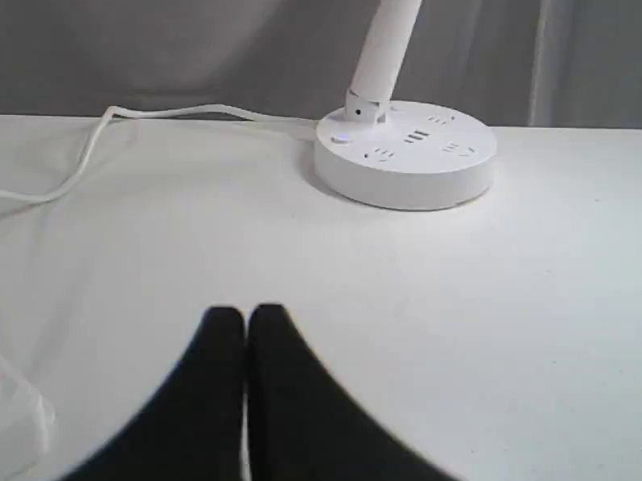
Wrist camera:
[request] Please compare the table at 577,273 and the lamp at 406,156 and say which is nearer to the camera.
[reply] The table
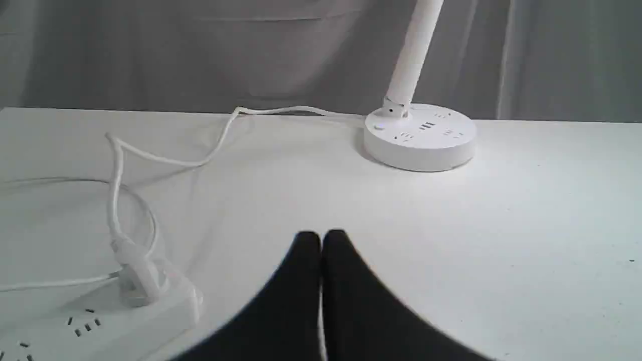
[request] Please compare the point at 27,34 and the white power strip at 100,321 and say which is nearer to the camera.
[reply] The white power strip at 100,321
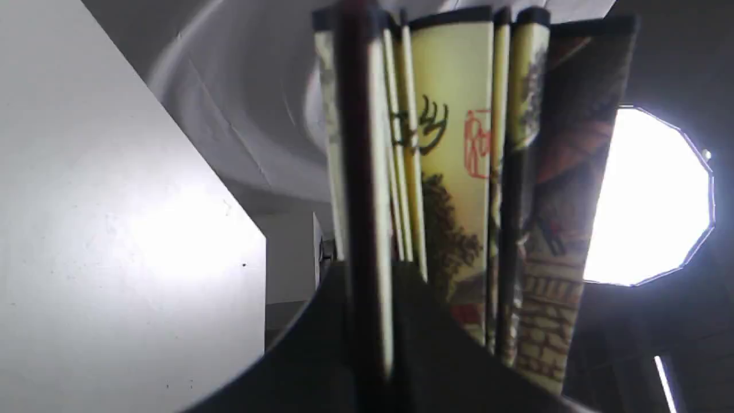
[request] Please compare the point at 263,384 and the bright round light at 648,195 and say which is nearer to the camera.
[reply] The point at 263,384
